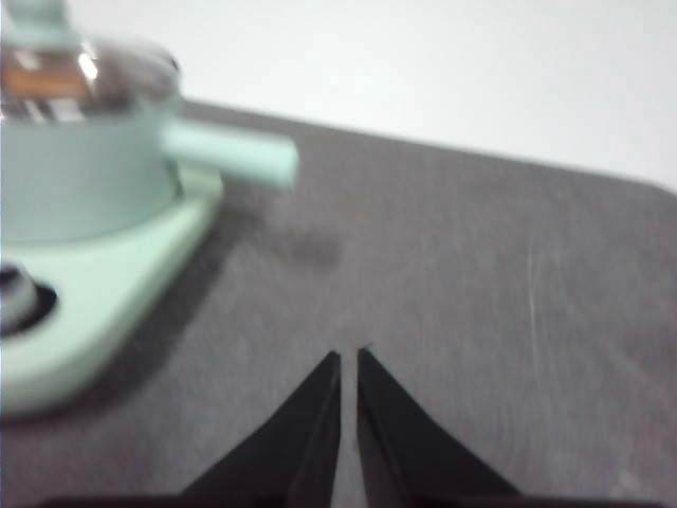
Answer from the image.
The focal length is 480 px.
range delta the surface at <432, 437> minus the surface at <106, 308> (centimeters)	-16.3
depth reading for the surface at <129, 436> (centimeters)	24.6
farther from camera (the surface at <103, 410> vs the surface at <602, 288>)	surface at <602, 288>
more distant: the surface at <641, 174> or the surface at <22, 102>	surface at <641, 174>
